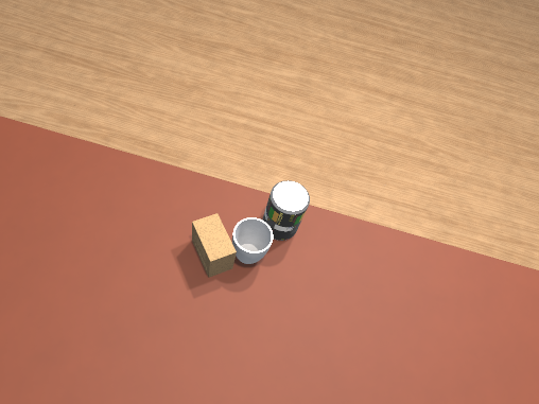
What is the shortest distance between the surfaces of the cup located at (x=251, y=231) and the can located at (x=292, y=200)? 2.1 cm
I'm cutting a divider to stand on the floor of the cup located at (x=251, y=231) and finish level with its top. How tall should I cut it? 7.4 cm
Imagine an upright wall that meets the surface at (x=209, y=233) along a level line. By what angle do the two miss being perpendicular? 0 degrees
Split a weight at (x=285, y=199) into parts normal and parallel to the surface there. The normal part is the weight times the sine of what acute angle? 90 degrees
